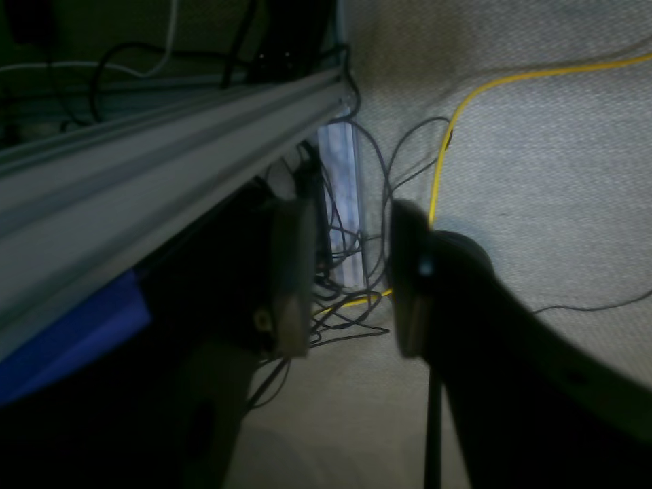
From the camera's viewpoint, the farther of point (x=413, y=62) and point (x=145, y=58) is point (x=145, y=58).
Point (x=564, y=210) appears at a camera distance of 70.1 cm.
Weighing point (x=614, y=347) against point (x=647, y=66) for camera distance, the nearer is point (x=647, y=66).
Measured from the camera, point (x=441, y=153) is 72.9 cm away.
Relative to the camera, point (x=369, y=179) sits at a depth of 79.6 cm.
